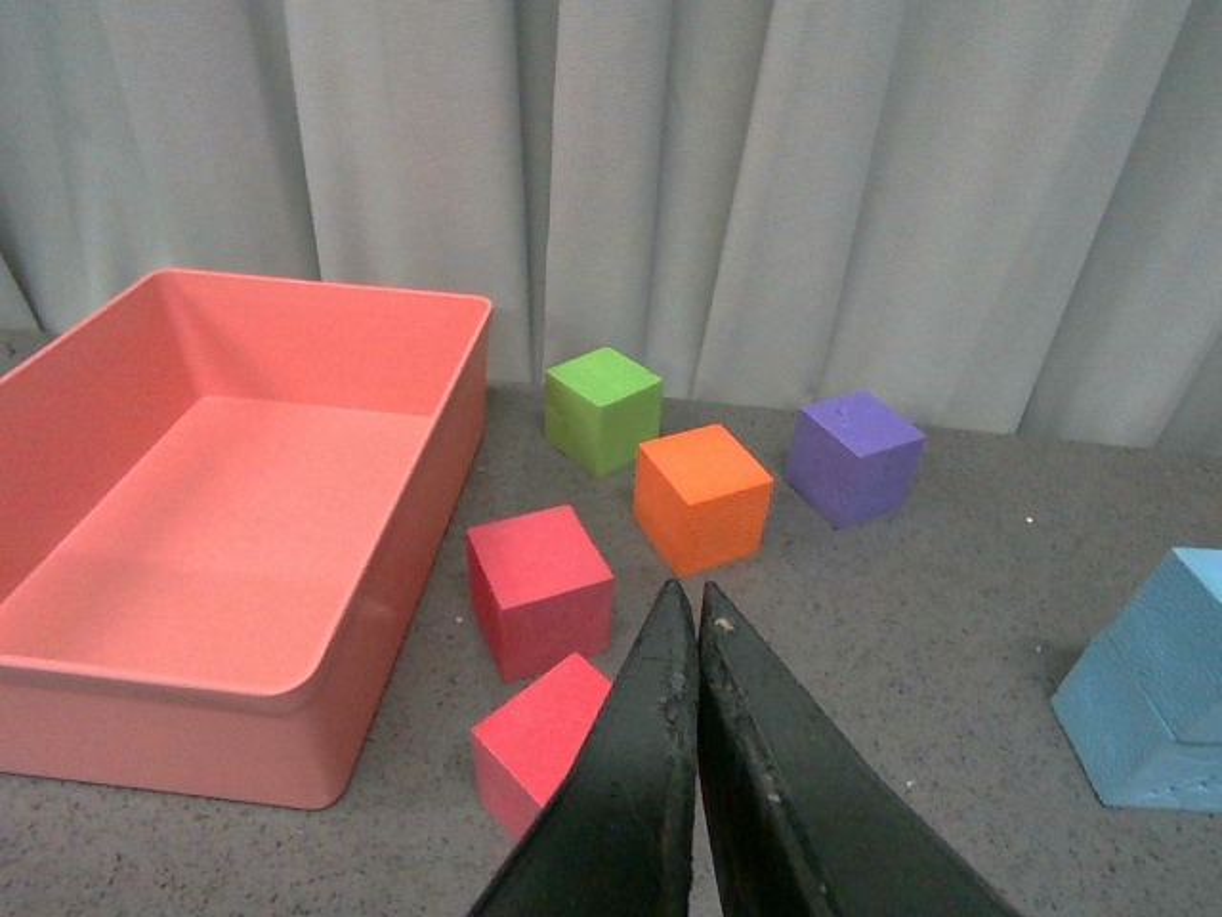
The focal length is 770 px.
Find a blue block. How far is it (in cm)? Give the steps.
Position in the image: (1169, 631)
Opposite edges: (1163, 560), (1163, 719)
Size in pixels = 719 - 560 = 159 px
True size ~ 6.8 cm
Distance = focal length * true size / size in pixels = 770 * 6.8 / 159 = 32.9 cm
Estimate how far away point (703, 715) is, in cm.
8.5
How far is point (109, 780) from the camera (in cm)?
32.8
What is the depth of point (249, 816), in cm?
32.8
